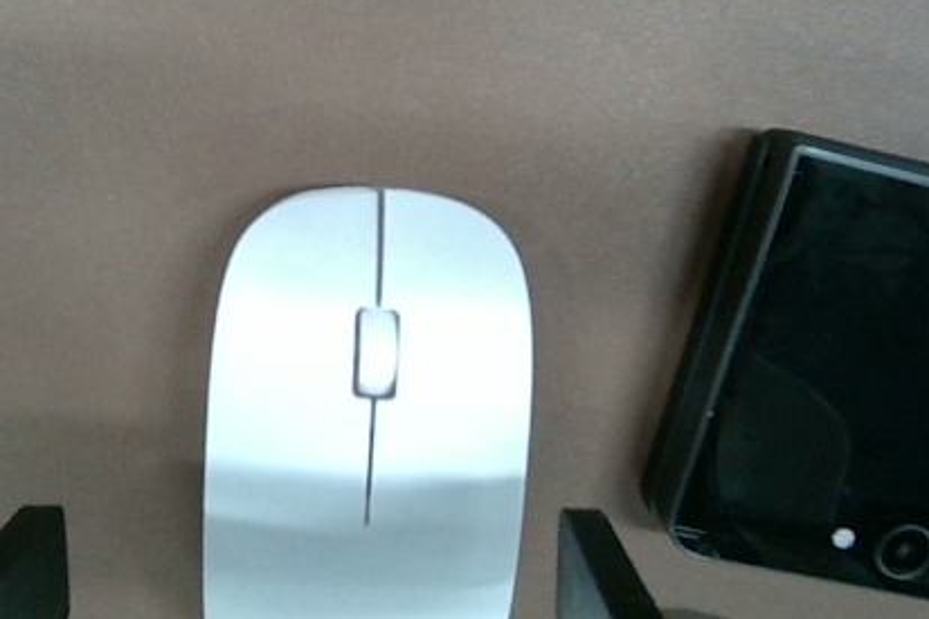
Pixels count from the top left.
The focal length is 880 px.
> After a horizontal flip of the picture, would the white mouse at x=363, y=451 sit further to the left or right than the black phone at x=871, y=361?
Right.
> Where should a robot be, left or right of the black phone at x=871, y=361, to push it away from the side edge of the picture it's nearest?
Right.
